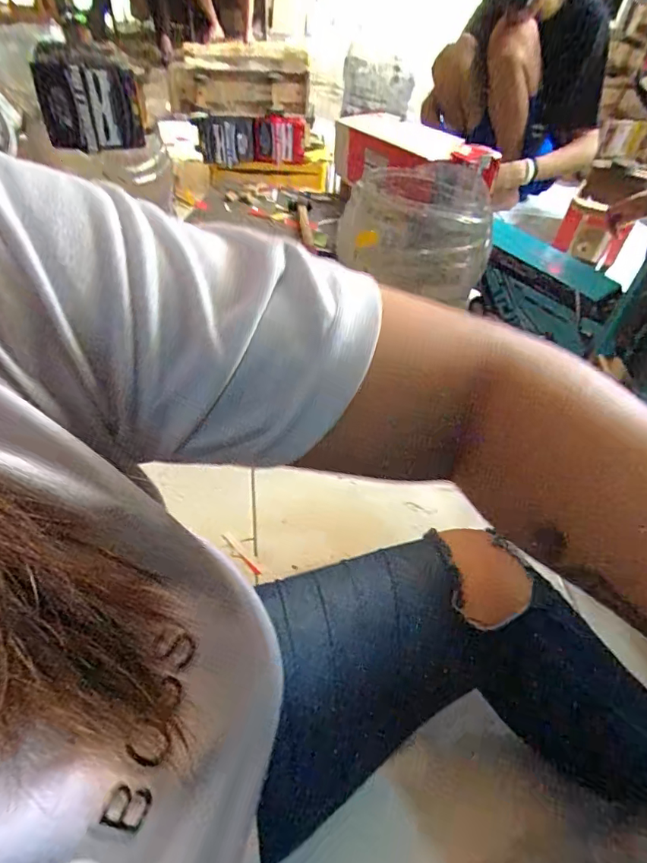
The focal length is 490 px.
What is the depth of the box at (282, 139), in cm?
133.1
